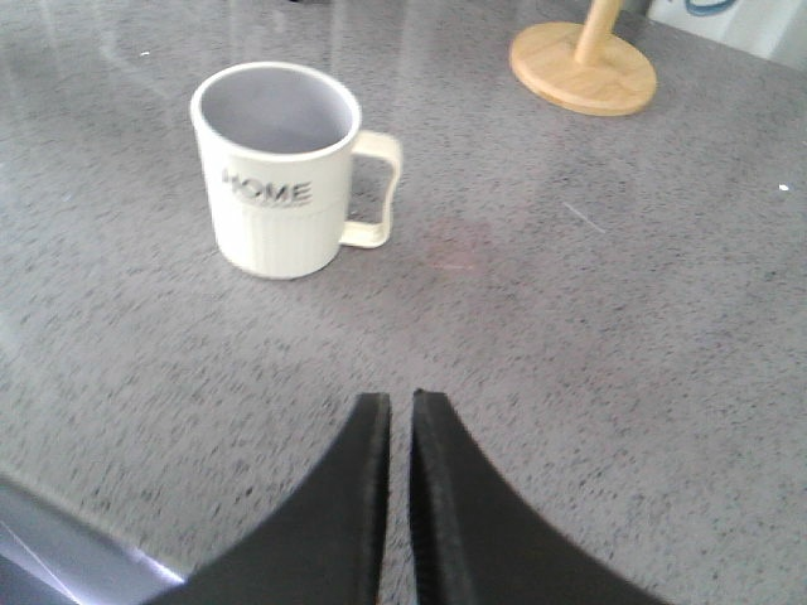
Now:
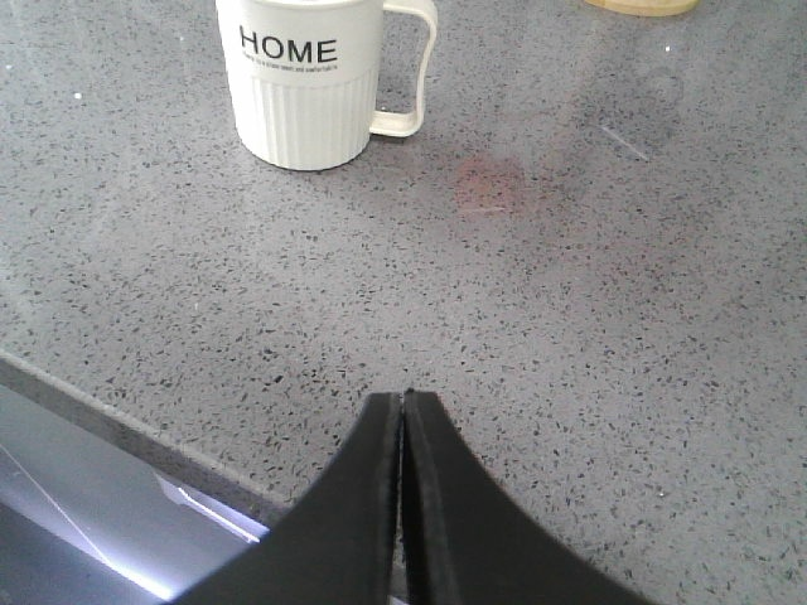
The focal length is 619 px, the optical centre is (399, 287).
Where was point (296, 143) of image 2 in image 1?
[272, 258]
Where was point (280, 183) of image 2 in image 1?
[255, 292]
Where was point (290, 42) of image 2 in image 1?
[268, 186]
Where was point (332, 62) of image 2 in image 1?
[305, 199]
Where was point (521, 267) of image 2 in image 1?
[471, 381]
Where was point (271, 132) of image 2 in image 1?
[250, 250]
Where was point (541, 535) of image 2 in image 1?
on the gripper
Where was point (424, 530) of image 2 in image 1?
on the gripper
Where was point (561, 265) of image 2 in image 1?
[508, 379]
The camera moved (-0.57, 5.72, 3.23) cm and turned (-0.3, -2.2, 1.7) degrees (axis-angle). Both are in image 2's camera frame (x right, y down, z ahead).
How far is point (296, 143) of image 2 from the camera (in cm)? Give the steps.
Match in image 1: (272, 258)
Lens distortion: small
With the camera's turn undone = (272, 258) rotated by (0.3, 2.2, -1.7) degrees = (296, 258)
Disparity in y = 258 - 143 = 115 px
Pixels from centre = 258 - 287 = -29 px
Depth = (focal length * move down - pixels from centre * move ahead) / disparity = (619 * 5.72 - (-29) * 3.23) / 115 = (3540.68 - (-93.67)) / 115 = 3634.35 / 115 = 31.6 cm
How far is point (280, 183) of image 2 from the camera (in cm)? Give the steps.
Match in image 1: (255, 292)
Lens distortion: small
With the camera's turn undone = (255, 292) rotated by (0.3, 2.2, -1.7) degrees = (280, 293)
Disparity in y = 293 - 183 = 110 px
Pixels from centre = 293 - 287 = 6 px
Depth = (focal length * move down - pixels from centre * move ahead) / disparity = (619 * 5.72 - 6 * 3.23) / 110 = (3540.68 - 19.38) / 110 = 3521.3 / 110 = 32.0 cm
